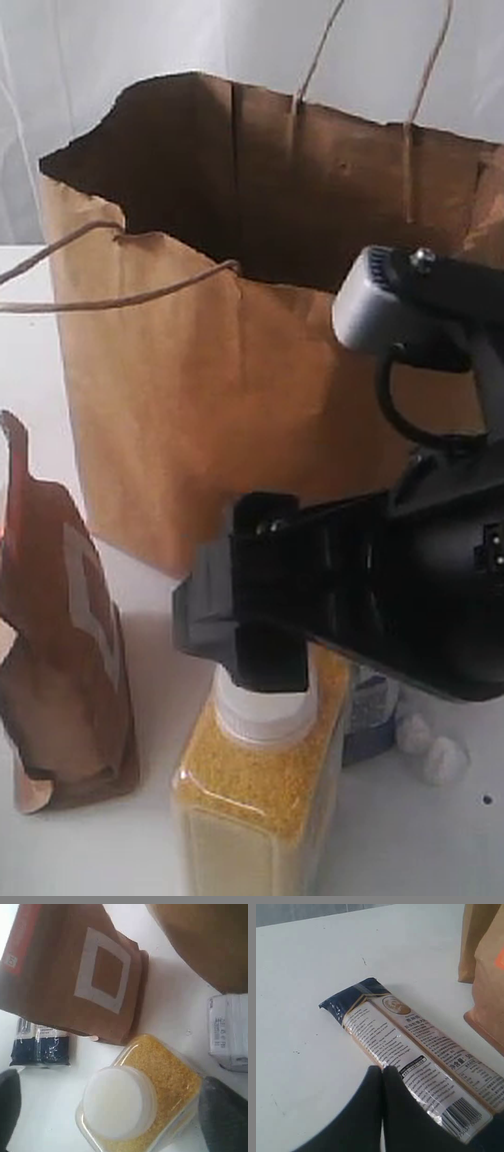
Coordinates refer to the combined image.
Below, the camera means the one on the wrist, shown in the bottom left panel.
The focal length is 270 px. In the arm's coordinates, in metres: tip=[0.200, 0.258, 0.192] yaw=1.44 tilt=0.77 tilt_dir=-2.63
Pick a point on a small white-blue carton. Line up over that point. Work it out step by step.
Small white-blue carton: at (242, 1030)
Spot straight below the gripper: (131, 1091)
Error right in the picture ≈ 0.052 m
Error up in the picture ≈ 0.039 m
Picture right, in the arm's axes = (cos(yaw), sin(yaw)) = (cos(1.44), sin(1.44)) = (0.130, 0.991)
Picture up, in the arm's axes = (-sin(yaw), cos(yaw)) = (-0.991, 0.130)
Move = error right × picture right + error up × picture up = 0.052 × (0.130, 0.991) + 0.039 × (-0.991, 0.130) = (-0.032, 0.057) m
New position = tip + move = (0.200, 0.258) + (-0.032, 0.057) = (0.168, 0.315) m
Length of the move = √((-0.032)² + 0.057²) = 0.065 m
Lined up before the move (within 0.02 m)? 0.065 ≥ 0.02, so no
